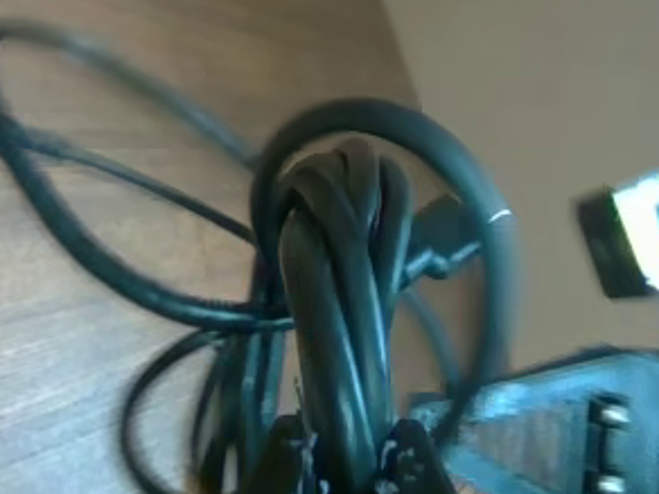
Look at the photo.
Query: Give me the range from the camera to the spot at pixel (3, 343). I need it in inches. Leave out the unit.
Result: 16
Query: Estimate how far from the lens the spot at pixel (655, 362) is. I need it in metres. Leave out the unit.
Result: 0.23
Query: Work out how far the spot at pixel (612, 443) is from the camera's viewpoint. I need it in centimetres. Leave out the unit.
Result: 22
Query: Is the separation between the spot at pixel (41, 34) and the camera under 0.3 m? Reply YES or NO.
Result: NO
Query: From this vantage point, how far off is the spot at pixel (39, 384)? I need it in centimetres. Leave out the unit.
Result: 41
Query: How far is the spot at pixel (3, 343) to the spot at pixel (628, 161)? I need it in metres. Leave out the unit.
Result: 0.68
